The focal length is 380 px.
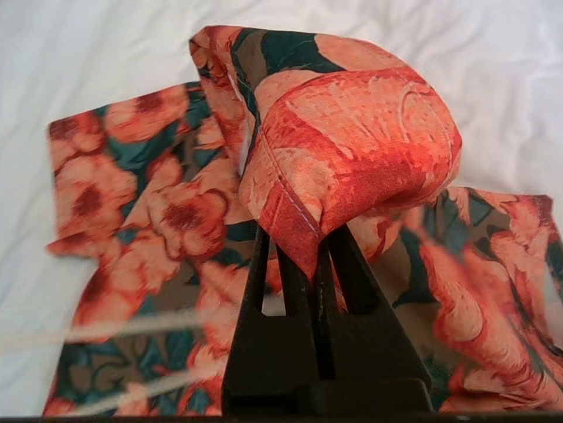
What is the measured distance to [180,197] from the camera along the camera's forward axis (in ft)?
1.335

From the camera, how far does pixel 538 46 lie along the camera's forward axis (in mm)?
390

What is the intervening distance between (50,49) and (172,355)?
423 mm

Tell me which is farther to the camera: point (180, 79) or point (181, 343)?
point (180, 79)

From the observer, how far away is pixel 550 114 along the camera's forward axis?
36.7 centimetres

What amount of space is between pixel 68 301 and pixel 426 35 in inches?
19.13

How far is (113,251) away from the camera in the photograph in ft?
1.308

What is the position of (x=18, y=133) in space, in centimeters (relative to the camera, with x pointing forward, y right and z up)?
(45.7, -33.0, 9.7)

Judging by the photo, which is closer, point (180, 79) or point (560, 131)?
point (560, 131)

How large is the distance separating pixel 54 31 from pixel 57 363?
0.420m

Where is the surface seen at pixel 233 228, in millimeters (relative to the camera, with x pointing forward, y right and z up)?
(390, -51, -18)

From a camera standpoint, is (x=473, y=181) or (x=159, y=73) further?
(x=159, y=73)

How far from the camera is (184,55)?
1.538 feet

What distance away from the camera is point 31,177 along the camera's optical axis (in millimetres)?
442

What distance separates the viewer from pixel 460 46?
40.4 cm

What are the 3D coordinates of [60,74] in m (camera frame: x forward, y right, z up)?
(0.474, -0.287, 0.177)

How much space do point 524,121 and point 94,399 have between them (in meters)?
0.501

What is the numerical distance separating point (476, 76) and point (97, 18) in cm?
47.4

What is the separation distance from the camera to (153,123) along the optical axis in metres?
0.442

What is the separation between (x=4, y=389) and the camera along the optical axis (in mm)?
379

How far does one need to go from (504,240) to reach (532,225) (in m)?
0.032
